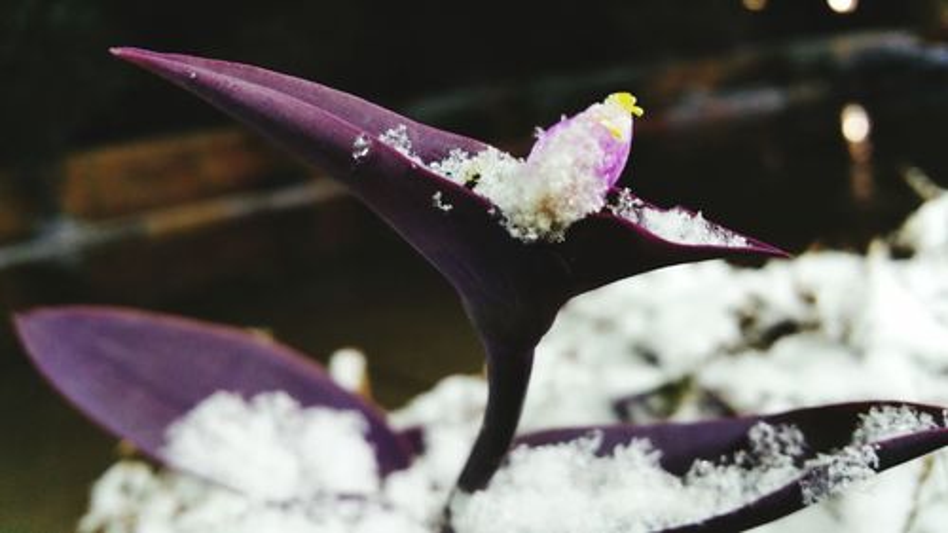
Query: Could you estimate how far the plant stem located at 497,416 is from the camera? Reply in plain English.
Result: Approximately 0.268 metres.
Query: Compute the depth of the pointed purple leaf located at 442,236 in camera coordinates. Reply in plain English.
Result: I'd say 0.234 metres.
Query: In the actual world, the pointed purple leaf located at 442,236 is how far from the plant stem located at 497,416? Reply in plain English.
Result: Estimated: 0.046 metres.
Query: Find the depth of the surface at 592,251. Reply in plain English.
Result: Estimated at 0.231 metres.
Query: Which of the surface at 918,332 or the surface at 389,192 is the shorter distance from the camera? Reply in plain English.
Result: The nearer one is the surface at 389,192.
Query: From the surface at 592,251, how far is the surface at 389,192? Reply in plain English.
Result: Just about 0.031 metres.
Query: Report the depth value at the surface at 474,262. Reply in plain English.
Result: Somewhere near 0.237 metres.
